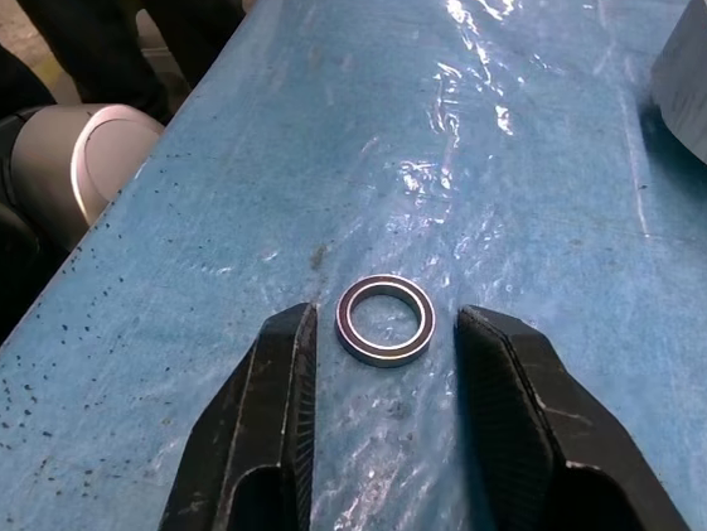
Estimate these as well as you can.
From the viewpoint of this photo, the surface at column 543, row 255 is 122 millimetres away.
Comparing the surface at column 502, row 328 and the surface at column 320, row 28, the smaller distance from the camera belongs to the surface at column 502, row 328.
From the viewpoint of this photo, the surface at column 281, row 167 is 136 millimetres away.
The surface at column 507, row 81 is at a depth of 166 millimetres.
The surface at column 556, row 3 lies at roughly 200 millimetres from the camera.
